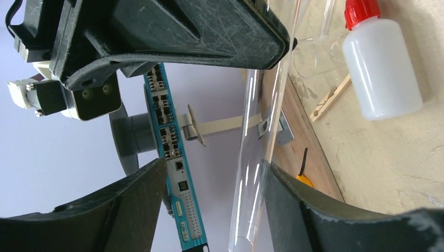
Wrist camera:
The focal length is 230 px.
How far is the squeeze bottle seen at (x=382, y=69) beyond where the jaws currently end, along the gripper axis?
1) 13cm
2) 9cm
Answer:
1) 13cm
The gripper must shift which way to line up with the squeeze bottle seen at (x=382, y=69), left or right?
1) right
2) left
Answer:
1) right
